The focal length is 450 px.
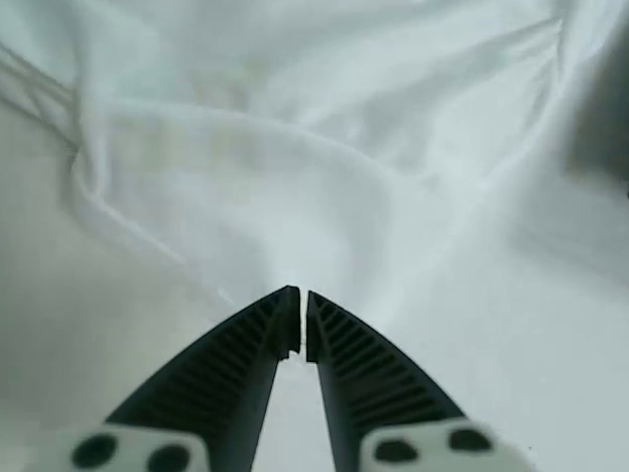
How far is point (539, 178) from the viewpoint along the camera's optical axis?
0.588 ft

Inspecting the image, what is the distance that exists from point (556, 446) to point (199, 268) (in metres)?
0.178

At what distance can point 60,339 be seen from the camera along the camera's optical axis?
0.194m

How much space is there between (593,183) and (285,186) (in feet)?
0.401

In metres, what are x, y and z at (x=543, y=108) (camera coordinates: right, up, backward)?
(0.088, 0.049, -0.174)

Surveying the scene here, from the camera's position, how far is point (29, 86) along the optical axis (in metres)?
0.173

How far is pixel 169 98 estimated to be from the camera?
17.4 cm

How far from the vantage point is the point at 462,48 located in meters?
0.169

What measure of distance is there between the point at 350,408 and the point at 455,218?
11.5 cm

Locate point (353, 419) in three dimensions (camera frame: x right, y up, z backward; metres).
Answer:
(0.007, -0.034, -0.084)

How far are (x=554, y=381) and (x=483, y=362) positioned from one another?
0.033 m

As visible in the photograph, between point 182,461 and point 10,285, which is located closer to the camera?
point 182,461

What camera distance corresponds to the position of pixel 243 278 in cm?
18.8

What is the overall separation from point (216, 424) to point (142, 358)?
0.418 ft

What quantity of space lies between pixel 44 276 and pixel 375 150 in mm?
143

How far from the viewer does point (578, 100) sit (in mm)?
173

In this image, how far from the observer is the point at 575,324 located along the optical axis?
192 mm

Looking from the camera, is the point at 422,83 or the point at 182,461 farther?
the point at 422,83

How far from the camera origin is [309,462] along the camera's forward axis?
0.675ft

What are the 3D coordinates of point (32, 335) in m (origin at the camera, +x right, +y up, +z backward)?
(-0.118, -0.042, -0.194)
